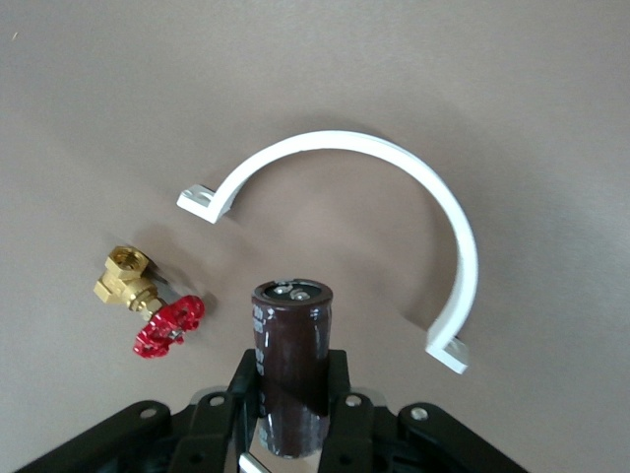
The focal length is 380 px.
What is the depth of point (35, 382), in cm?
34.6
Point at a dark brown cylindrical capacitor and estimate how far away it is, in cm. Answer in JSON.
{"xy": [291, 309], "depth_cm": 12.5}
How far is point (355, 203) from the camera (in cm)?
22.9
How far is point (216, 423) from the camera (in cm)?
10.5
